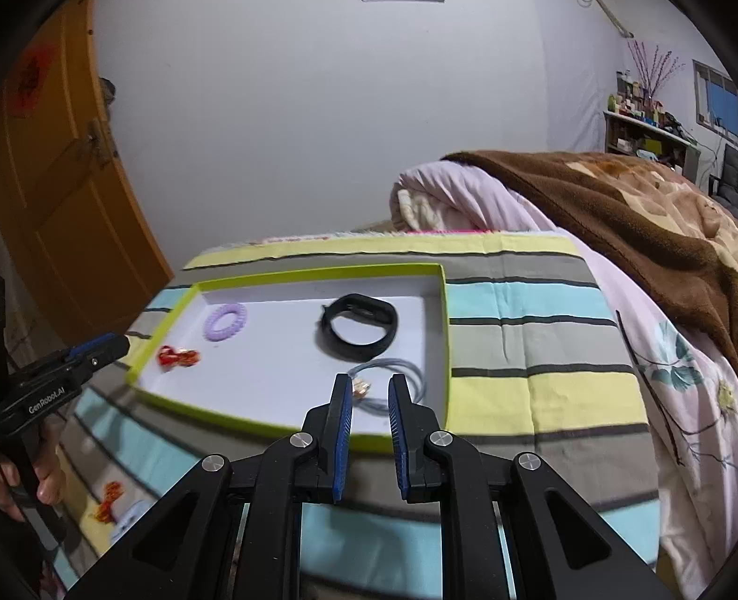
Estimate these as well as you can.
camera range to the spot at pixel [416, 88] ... 1015 millimeters
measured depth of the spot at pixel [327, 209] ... 1280 millimeters
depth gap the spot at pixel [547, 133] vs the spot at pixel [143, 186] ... 311 millimeters
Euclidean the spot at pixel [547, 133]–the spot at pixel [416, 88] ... 878 millimeters
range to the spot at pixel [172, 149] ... 903 millimeters
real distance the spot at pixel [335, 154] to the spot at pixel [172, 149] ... 738 millimeters
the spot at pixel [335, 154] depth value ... 1134 millimeters
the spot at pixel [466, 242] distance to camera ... 318 millimeters
